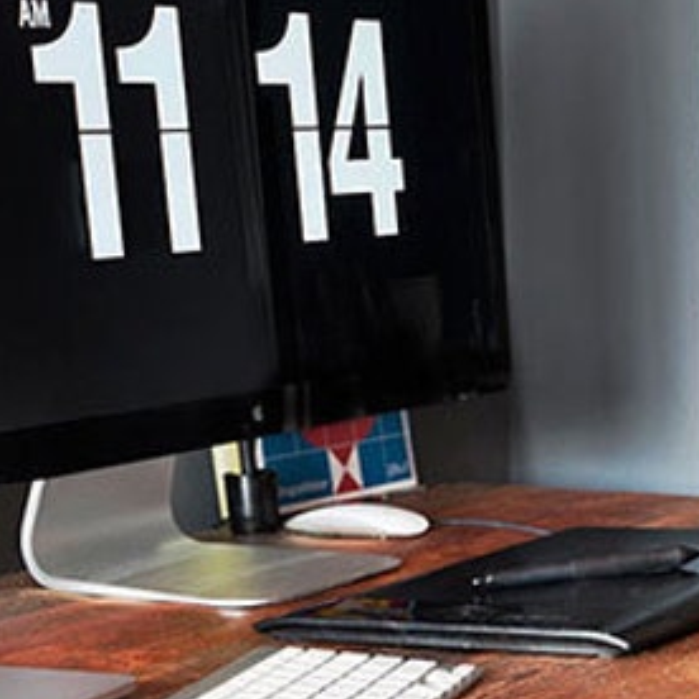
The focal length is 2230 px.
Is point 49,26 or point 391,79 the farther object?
point 391,79

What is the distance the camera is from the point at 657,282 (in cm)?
211

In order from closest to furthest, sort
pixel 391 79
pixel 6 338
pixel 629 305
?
pixel 6 338 → pixel 391 79 → pixel 629 305

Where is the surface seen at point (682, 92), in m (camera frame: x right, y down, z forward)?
(0.31, -0.24, 2.08)

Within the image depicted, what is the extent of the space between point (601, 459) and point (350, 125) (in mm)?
622

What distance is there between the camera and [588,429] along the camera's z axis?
2184mm

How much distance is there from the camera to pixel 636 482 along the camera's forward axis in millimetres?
2144

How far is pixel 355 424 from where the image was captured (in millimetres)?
2005

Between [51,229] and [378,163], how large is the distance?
14.6 inches

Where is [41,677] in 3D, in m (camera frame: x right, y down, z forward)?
(-0.17, 0.18, 1.21)

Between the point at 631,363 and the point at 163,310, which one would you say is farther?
the point at 631,363

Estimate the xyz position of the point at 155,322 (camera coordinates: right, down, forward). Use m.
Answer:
(-0.13, -0.02, 1.48)

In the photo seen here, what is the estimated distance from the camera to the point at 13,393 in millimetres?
1361

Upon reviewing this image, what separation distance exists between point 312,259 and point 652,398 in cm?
60

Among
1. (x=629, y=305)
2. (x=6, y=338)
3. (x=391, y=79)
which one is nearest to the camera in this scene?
(x=6, y=338)

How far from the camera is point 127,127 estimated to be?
1.46 meters

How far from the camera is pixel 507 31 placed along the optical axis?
2218mm

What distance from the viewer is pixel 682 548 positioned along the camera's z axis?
1.49 metres

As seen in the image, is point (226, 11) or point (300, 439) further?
point (300, 439)

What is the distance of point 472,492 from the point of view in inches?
79.6

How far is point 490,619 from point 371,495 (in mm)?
678

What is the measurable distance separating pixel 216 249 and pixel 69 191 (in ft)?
0.49

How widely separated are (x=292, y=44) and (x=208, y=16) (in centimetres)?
10
